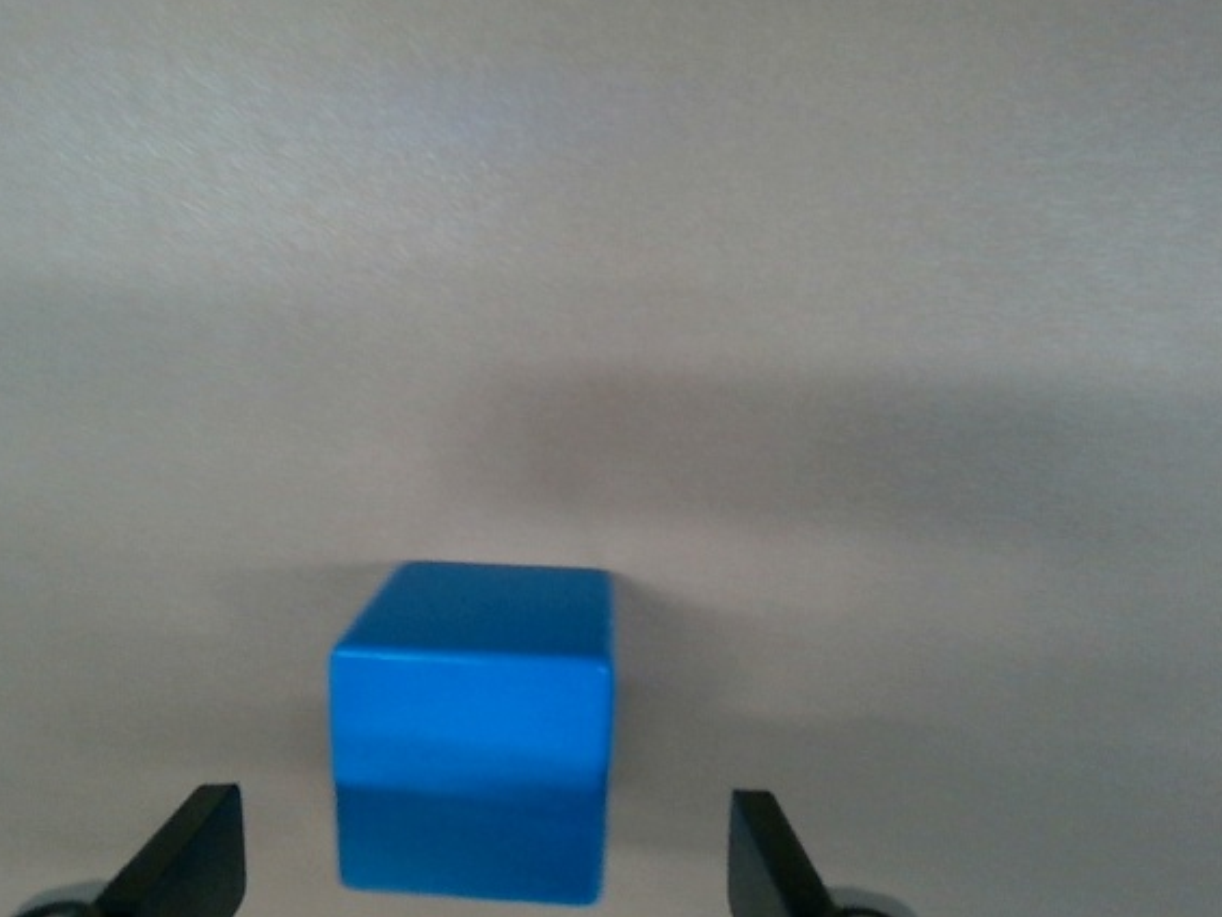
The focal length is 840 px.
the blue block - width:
48 millimetres
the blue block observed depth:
140 millimetres
